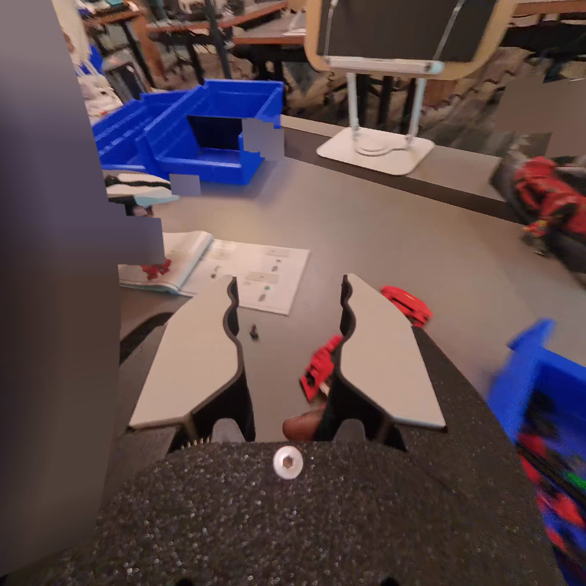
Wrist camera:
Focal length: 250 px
(1) Distance of the red car near (320,364) from the lens in m?
Solution: 0.270m
(2) what is distance between the booklet near (247,276) and the point at (378,353)
Give it in m.
Solution: 0.329m
(3) Let me know the depth of the point at (495,72). Give it in m.
Solution: 2.542m
(4) Farther one, the point at (207,36) or the booklet near (247,276)?
Solution: the point at (207,36)
(5) Say whether the point at (249,341) is located less than 0.2m from the camera that shot this. Answer yes or no.
Solution: no
(6) What's the depth of the point at (378,353) in this frame in m?
Solution: 0.080m
